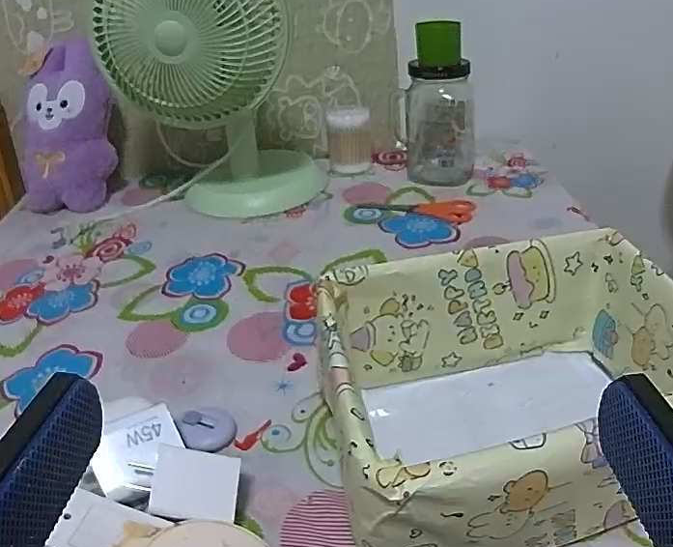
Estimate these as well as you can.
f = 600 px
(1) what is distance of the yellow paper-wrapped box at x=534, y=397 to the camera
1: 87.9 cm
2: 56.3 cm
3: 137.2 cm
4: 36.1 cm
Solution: 4
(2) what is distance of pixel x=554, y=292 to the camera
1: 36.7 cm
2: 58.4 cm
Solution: 1
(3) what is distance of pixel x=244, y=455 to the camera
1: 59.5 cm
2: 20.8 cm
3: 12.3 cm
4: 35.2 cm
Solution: 4
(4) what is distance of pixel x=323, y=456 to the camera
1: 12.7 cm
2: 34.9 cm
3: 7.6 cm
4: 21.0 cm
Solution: 2
